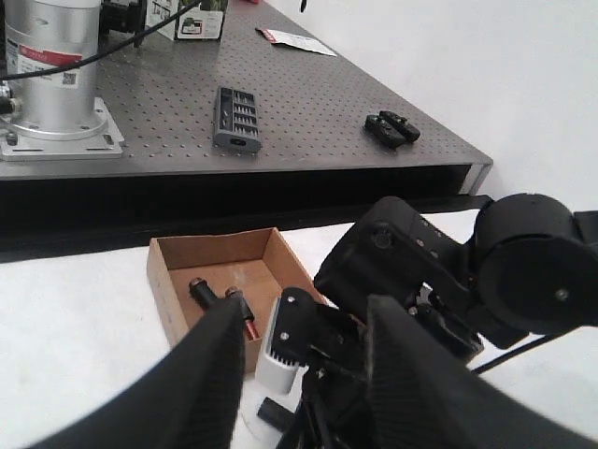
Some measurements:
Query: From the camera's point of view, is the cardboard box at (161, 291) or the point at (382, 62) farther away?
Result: the point at (382, 62)
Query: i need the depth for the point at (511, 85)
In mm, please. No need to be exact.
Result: 899 mm
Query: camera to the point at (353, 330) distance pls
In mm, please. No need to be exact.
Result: 286 mm
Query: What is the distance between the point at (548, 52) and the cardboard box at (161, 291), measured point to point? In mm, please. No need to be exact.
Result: 777 mm
